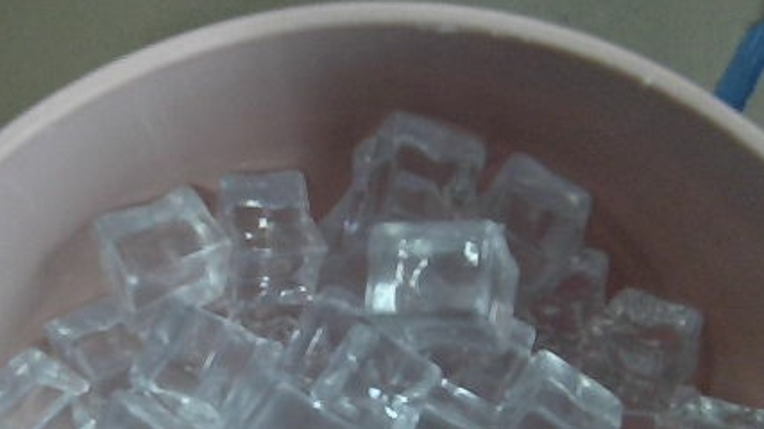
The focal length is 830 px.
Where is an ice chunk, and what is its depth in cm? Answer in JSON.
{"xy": [165, 249], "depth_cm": 17.8}
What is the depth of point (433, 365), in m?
0.17
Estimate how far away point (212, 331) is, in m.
0.18
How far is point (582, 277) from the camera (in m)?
0.18
